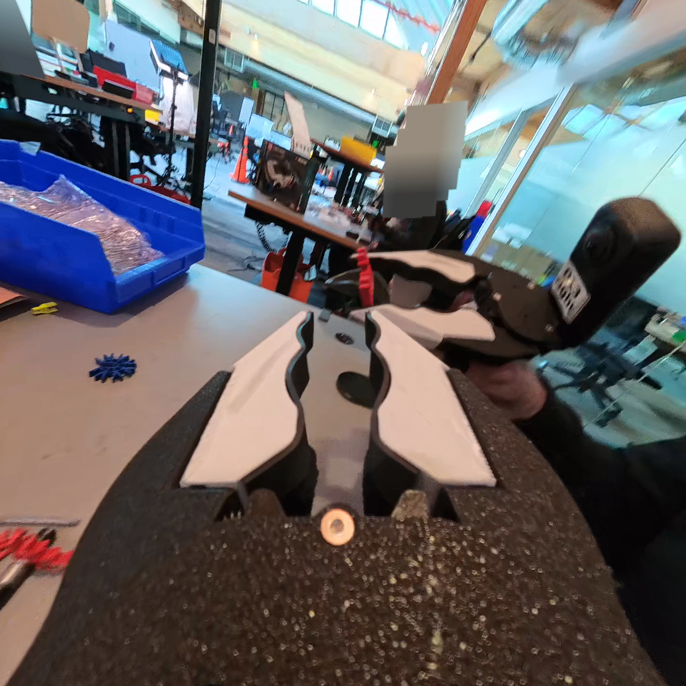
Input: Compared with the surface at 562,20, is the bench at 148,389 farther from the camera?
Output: no
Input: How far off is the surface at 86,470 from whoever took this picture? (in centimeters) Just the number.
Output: 21.1
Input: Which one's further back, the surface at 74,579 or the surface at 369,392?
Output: surface at 369,392
